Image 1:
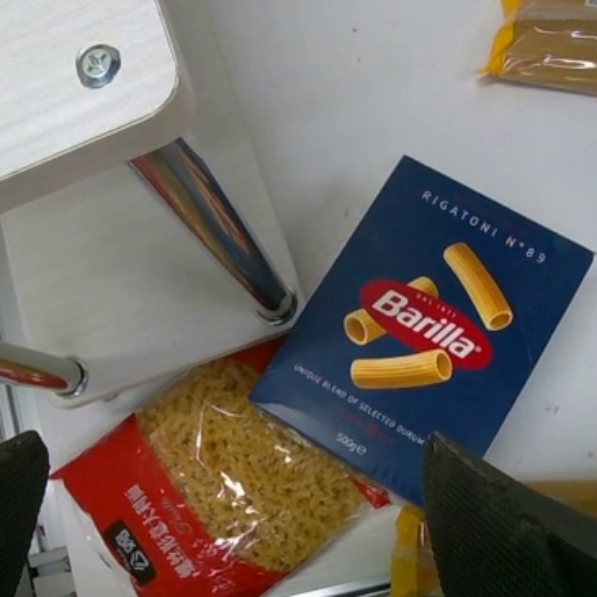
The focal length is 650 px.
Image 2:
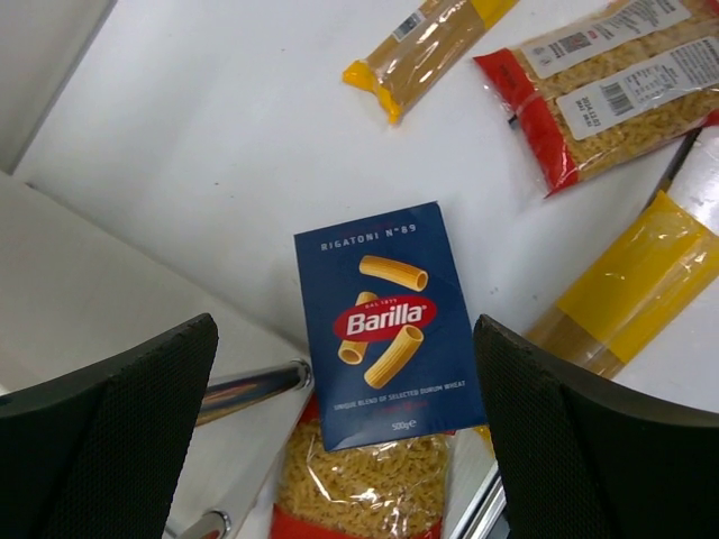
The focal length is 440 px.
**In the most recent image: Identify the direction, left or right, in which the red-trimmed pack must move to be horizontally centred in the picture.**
left

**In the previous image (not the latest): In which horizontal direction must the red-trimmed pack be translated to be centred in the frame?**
right

